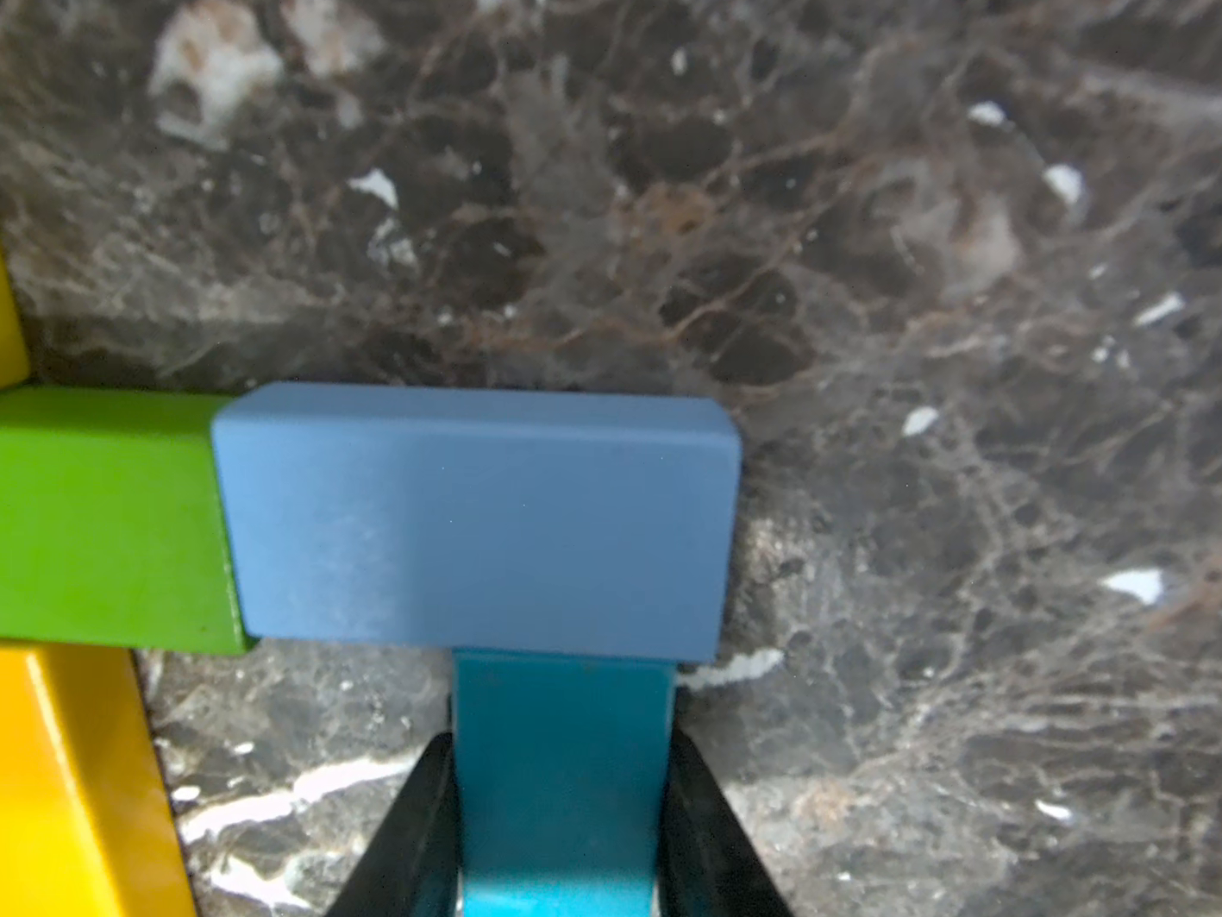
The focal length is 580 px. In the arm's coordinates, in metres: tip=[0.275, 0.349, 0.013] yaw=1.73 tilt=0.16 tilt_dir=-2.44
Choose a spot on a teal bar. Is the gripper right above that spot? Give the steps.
Teal bar: at (563, 785)
Where the gripper would land: (557, 746)
Offset right in the image ≈ 0.002 m
Offset up in the image ≈ 0.009 m, ignoring height (the point only appears below the landing spot because of the viewpoint)
Image right, in the arm's axes = (cos(yaw), sin(yaw)) = (cos(1.73), sin(1.73)) = (-0.159, 0.987)
Image up, in the arm's axes = (-sin(yaw), cos(yaw)) = (-0.987, -0.159)
Move = offset right * image right + offset up * image up = 0.002 * (-0.159, 0.987) + 0.009 * (-0.987, -0.159) = (-0.009, 0.001) m
Target = tip + move = (0.275, 0.349) + (-0.009, 0.001) = (0.266, 0.350) m
Distance to move = sqrt((-0.009)^2 + 0.001^2) = 0.009 m
Lined up (within 0.02 m)? 0.009 < 0.02, so yes
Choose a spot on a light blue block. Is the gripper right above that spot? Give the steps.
Light blue block: at (477, 524)
Where the gripper would land: (557, 746)
Offset right in the image ≈ -0.008 m
Offset up in the image ≈ 0.046 m
Image right, in the arm's axes = (cos(yaw), sin(yaw)) = (cos(1.73), sin(1.73)) = (-0.159, 0.987)
Image up, in the arm's axes = (-sin(yaw), cos(yaw)) = (-0.987, -0.159)
Move = offset right * image right + offset up * image up = -0.008 * (-0.159, 0.987) + 0.046 * (-0.987, -0.159) = (-0.044, -0.015) m
Target = tip + move = (0.275, 0.349) + (-0.044, -0.015) = (0.231, 0.334) m
Distance to move = sqrt((-0.044)^2 + (-0.015)^2) = 0.046 m
Lined up (within 0.02 m)? 0.046 >= 0.02, so no
